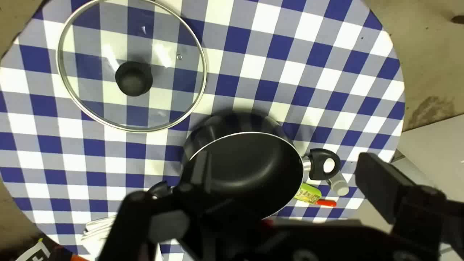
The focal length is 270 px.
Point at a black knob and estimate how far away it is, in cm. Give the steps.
Pixel: (132, 75)
Edge pixels: (133, 61), (133, 96)
Apparent span = 96 - 61 = 35 px
True span ≈ 5.5 cm
Depth = focal length × true span / apparent span = 270 × 5.5 / 35 = 42.4 cm
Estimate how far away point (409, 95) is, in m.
1.513
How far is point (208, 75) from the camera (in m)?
0.483
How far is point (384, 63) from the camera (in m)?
0.530
